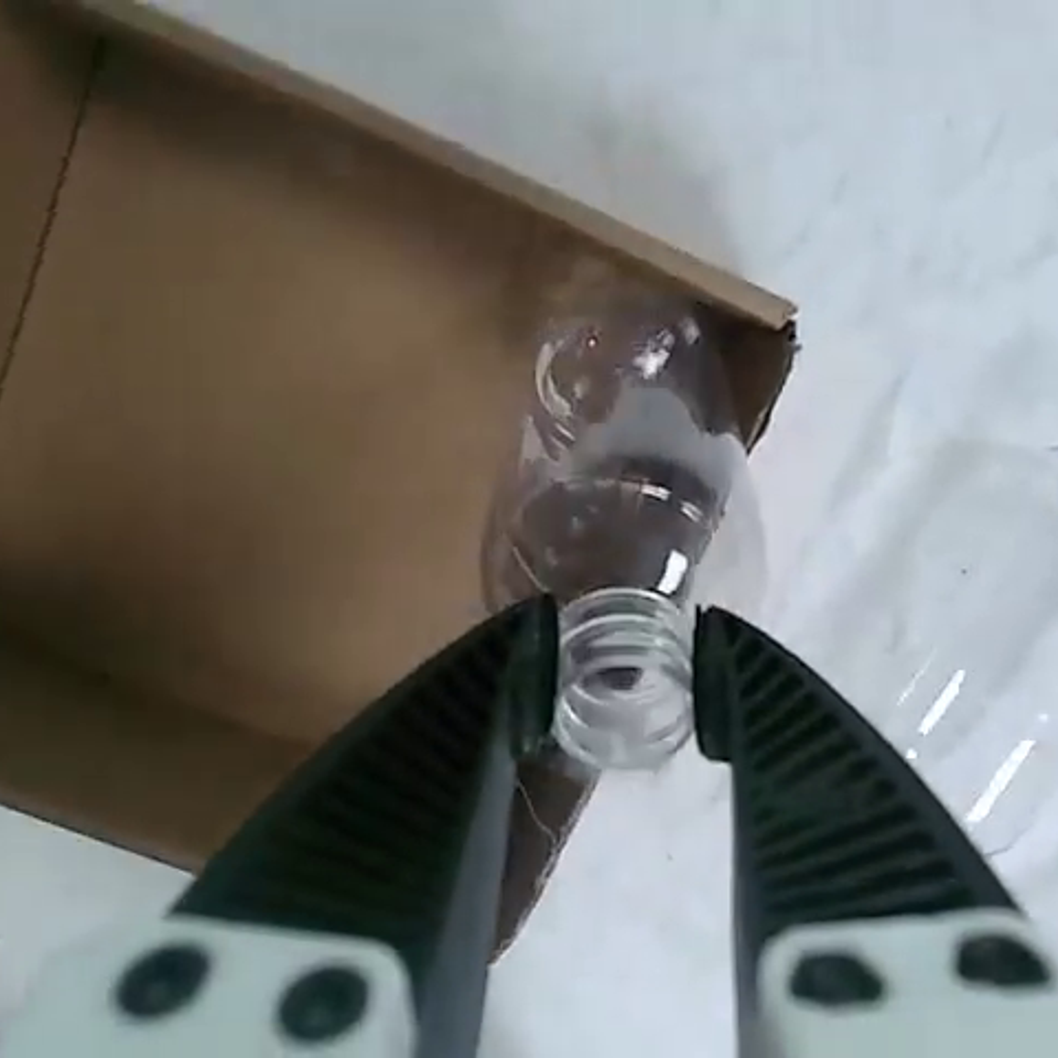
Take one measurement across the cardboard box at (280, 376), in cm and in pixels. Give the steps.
Real size ≈ 15.2 cm
Endpoints: (82, 829), (393, 118)
Apparent size = √((393 - 82)² + (829 - 118)²) = 776 px
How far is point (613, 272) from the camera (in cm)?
22.3
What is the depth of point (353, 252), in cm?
22.1
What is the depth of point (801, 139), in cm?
21.9
